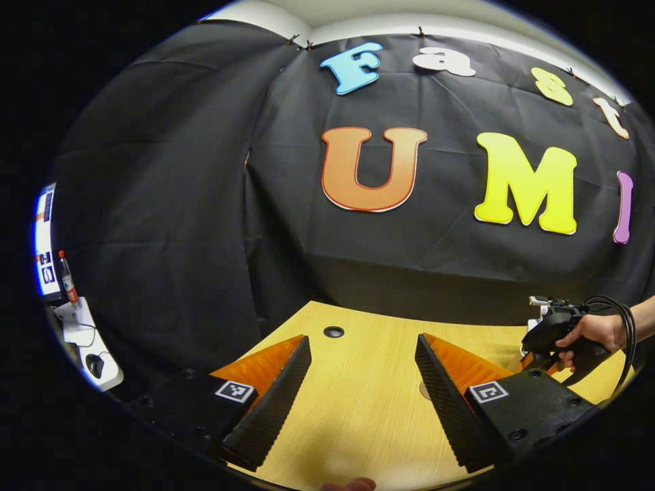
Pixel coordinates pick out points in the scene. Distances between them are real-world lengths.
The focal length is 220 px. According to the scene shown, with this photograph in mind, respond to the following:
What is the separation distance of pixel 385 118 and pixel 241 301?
860mm

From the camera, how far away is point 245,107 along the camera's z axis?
1.978 feet

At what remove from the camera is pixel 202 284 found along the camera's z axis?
63.9cm

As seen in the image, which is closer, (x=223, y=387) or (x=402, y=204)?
(x=223, y=387)

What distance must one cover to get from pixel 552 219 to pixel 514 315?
385mm

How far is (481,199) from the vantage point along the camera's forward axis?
0.486 m

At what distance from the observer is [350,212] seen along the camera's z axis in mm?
644

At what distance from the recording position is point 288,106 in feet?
2.072

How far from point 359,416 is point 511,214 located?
0.679 meters

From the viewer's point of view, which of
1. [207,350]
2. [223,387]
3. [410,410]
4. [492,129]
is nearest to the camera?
[223,387]

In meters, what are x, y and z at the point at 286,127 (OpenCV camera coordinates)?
(-0.163, -0.459, 0.647)

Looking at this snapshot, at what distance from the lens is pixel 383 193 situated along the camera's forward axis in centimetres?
59.9

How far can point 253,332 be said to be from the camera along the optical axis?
31.39 inches

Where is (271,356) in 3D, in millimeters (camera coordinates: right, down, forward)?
(-37, 75, 114)

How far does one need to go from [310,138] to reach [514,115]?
0.688 meters

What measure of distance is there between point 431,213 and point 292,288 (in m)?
0.564

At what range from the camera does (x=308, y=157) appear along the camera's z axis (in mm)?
664

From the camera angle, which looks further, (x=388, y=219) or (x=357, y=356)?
(x=388, y=219)

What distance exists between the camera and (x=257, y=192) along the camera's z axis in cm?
72.1

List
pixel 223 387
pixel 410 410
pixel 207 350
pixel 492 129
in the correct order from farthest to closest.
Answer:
pixel 207 350, pixel 492 129, pixel 410 410, pixel 223 387

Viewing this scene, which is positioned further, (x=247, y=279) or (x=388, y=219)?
(x=247, y=279)

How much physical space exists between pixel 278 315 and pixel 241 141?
75.3cm

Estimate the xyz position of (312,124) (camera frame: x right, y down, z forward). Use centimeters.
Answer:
(-7.2, -47.0, 64.7)
